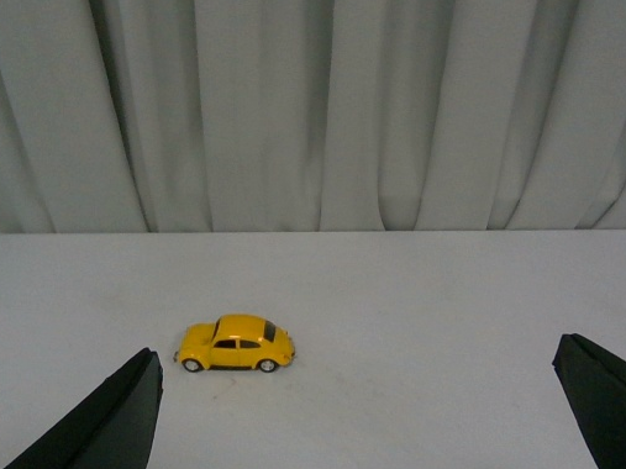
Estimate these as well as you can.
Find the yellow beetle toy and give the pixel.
x=233, y=344
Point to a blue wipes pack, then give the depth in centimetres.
Can't see any blue wipes pack
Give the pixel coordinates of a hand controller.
Not in the image
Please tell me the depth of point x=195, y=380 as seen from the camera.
43.1 cm
